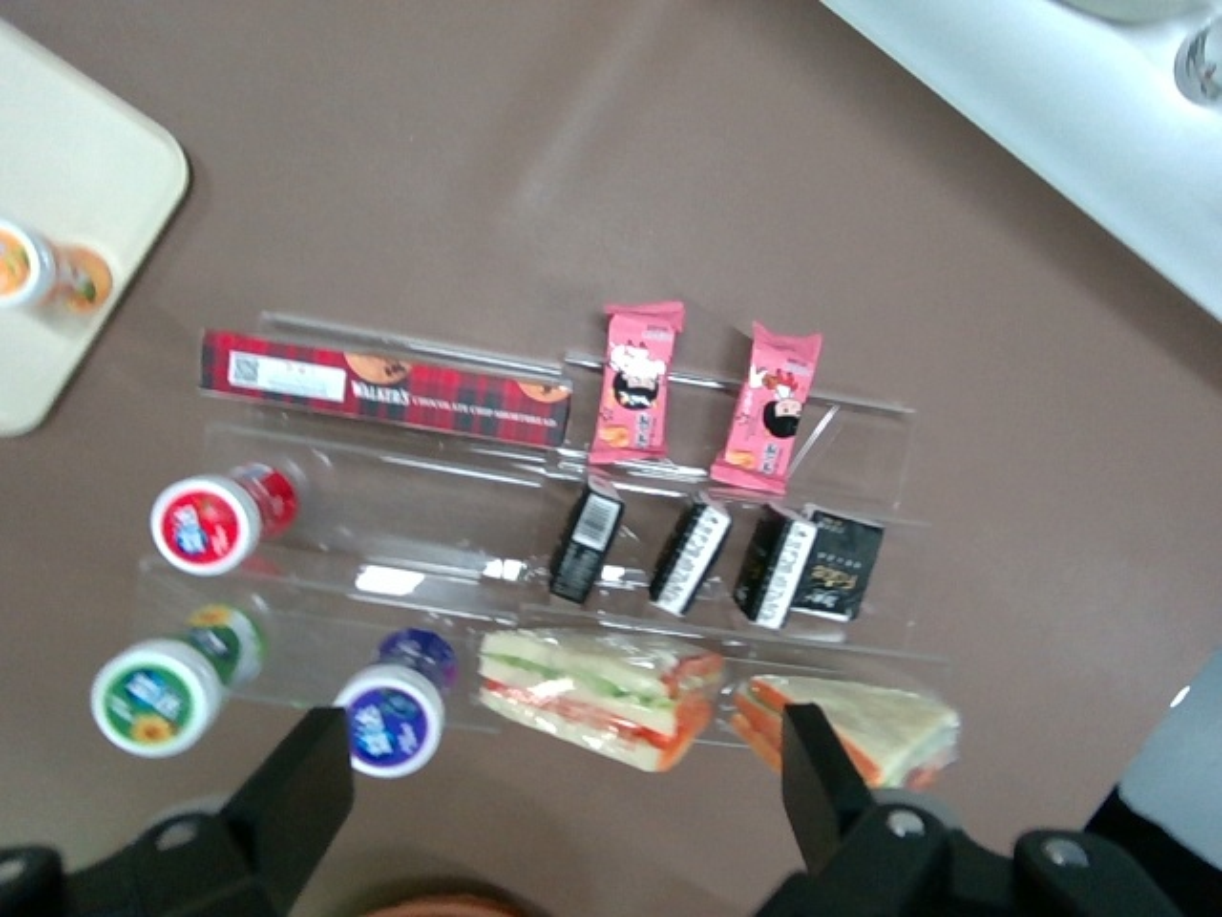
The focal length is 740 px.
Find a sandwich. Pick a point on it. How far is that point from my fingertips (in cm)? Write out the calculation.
Where the fingertips would meet: at (573, 712), depth ≈ 15.5 cm
Sandwich: at (625, 696), depth ≈ 37.7 cm
Ahead = object depth - fingertip depth = 37.7 - 15.5 = 22.2 cm
Right of the fingertips ≈ 1.3 cm
Down from the fingertips ≈ 6.8 cm
Straight-line distance = sqrt(ahead^2 + right^2 + down^2) = sqrt(22.2^2 + 1.3^2 + 6.8^2) = 23.3 cm
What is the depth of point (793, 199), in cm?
58.9
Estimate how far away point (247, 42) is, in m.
0.549
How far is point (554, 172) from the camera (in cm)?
57.4
